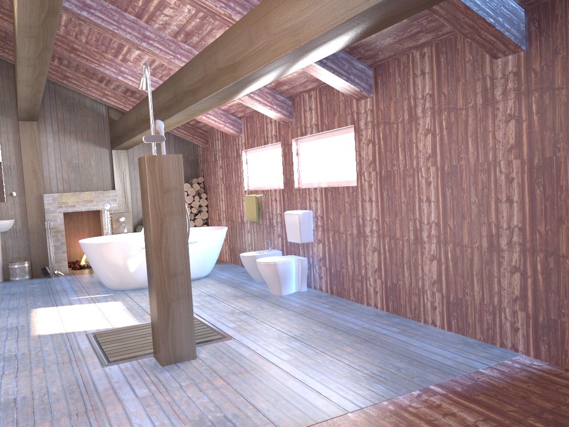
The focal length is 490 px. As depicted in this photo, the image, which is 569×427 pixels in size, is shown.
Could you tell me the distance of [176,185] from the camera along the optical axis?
347 cm

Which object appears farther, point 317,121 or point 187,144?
point 187,144

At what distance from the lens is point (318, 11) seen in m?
2.56

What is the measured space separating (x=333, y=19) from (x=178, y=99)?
2.68m

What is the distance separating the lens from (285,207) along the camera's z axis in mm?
6133

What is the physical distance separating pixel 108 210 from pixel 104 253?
246cm

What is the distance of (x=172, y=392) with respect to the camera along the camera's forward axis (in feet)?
9.87

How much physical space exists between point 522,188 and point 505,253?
1.52ft

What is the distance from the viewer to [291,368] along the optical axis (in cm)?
328

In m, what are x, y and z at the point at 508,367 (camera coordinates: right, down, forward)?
(1.40, 0.96, 3.07)

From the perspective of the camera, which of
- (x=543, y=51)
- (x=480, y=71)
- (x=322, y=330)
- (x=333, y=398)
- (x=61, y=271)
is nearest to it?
(x=333, y=398)

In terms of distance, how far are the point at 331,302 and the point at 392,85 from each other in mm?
2182

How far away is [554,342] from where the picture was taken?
306cm

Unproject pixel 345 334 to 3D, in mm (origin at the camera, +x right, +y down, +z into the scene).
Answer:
(485, 964, 3929)

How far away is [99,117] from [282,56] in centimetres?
630

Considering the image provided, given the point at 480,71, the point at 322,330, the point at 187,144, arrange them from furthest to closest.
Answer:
the point at 187,144 > the point at 322,330 > the point at 480,71

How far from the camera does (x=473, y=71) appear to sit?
3.44m

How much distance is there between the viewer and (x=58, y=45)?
6022mm

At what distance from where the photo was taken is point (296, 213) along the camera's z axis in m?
5.51

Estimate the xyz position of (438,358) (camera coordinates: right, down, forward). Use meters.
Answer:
(1.03, 0.97, 3.28)

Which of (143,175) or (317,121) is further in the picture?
(317,121)

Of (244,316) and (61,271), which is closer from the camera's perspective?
(244,316)

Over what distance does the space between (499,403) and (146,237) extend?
2479 mm
